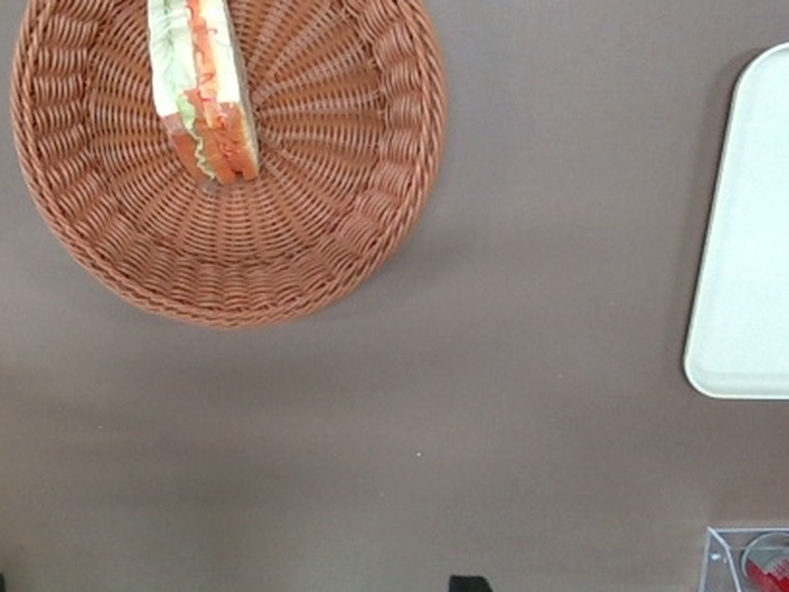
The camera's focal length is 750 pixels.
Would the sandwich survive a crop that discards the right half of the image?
yes
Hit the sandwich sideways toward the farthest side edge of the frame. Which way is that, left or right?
right
